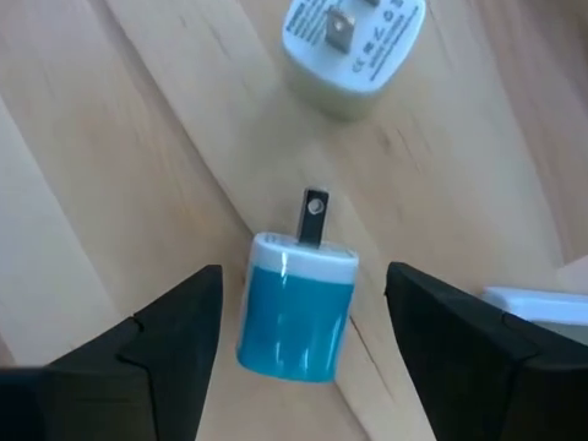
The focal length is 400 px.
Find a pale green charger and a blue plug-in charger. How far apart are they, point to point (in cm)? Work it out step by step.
Pale green charger: at (357, 49), depth ≈ 9.3 cm
Blue plug-in charger: at (295, 305), depth ≈ 10.5 cm
Offset in the image plane ≈ 6.4 cm
Depth offset = 10.5 - 9.3 = 1.2 cm
Distance = √(offset in the image plane² + depth offset²) = √(6.4² + 1.2²) = 6.5 cm
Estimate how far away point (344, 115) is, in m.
0.128
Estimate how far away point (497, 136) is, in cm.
12.5
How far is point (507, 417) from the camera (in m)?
0.061
